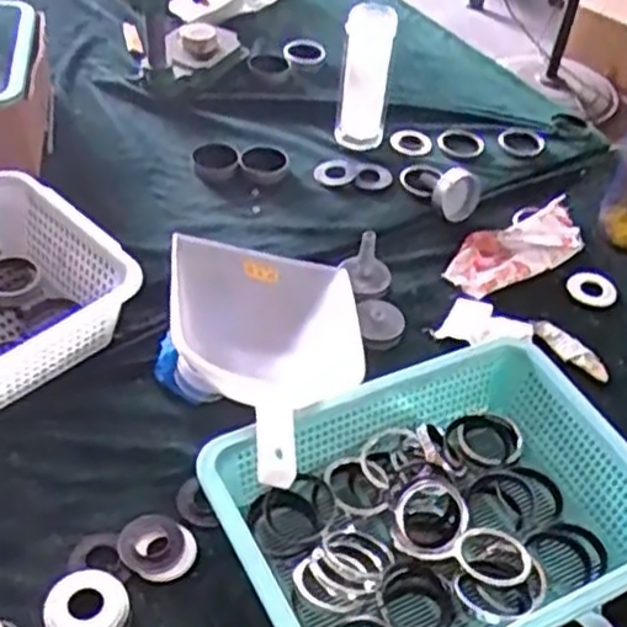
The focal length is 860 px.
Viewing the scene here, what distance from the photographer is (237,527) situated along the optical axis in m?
0.70

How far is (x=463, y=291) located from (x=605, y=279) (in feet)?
0.58

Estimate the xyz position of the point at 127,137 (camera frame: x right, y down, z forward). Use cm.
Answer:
(-25.2, -23.7, 117.4)

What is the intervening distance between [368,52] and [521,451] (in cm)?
54.7

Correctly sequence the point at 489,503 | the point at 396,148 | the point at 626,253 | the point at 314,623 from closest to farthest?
the point at 314,623
the point at 489,503
the point at 626,253
the point at 396,148

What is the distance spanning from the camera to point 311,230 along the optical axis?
1.07 m

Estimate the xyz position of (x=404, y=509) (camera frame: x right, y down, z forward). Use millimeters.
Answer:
(84, 181, 783)

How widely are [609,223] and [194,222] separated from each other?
52.8 cm

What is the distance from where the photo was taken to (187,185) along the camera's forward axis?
110.8 centimetres

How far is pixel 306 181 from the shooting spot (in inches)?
44.85

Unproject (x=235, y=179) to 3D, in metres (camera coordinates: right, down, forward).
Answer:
(-0.101, -0.173, 1.122)

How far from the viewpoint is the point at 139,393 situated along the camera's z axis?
0.90 meters

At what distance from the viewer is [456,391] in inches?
33.31

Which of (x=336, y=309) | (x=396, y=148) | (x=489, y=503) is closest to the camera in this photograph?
(x=489, y=503)

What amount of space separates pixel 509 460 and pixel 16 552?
0.47 meters

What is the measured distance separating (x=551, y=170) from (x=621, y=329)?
0.896 ft

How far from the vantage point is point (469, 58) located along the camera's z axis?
1.35 metres

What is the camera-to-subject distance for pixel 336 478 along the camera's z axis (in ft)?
2.68

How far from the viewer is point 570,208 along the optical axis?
1.10 meters

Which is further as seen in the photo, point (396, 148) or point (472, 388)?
point (396, 148)

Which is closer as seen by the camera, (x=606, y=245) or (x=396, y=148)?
(x=606, y=245)

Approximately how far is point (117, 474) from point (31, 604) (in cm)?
15.5

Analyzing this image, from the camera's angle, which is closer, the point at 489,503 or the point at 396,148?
the point at 489,503
